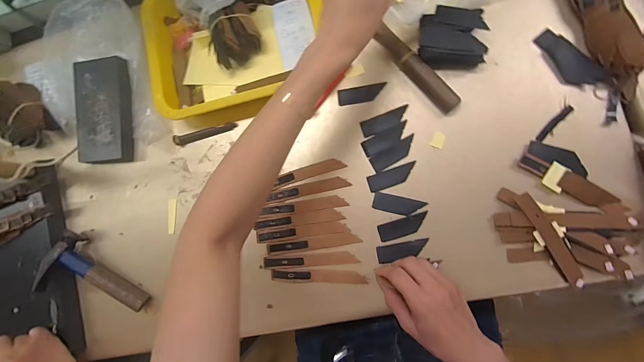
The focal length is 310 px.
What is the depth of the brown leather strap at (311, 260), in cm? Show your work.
Edge pixels: (262, 263), (355, 256)
Physical size ≈ 12.6 cm
Size in the image = √((355 - 262)² + (263 - 256)²) = 93 px
Distance from the camera = focal length · physical size / size in the image = 310 · 12.6 / 93 = 42.0 cm
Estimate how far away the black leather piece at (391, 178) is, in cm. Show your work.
Edge pixels: (366, 179), (415, 162)
Physical size ≈ 6.8 cm
Size in the image = √((415 - 366)² + (179 - 162)²) = 52 px
Distance from the camera = focal length · physical size / size in the image = 310 · 6.8 / 52 = 40.5 cm
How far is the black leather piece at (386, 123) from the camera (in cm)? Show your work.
Edge pixels: (359, 125), (408, 106)
Physical size ≈ 7.0 cm
Size in the image = √((408 - 359)² + (125 - 106)²) = 53 px
Distance from the camera = focal length · physical size / size in the image = 310 · 7.0 / 53 = 40.9 cm
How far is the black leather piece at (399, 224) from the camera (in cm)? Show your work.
Edge pixels: (377, 230), (426, 215)
Physical size ≈ 6.6 cm
Size in the image = √((426 - 377)² + (230 - 215)²) = 51 px
Distance from the camera = focal length · physical size / size in the image = 310 · 6.6 / 51 = 40.1 cm
